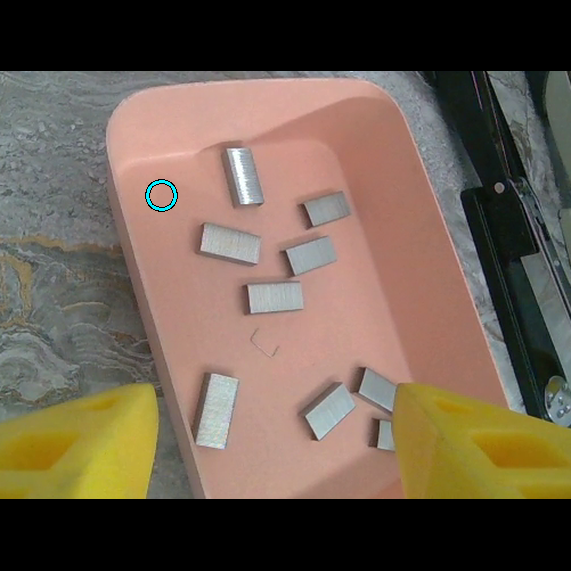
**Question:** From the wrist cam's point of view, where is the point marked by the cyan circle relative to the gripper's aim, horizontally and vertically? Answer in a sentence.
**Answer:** Move 4.6cm left and 1.0cm up.

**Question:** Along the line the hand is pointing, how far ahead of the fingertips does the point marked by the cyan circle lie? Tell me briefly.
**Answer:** Estimated 10.2cm.

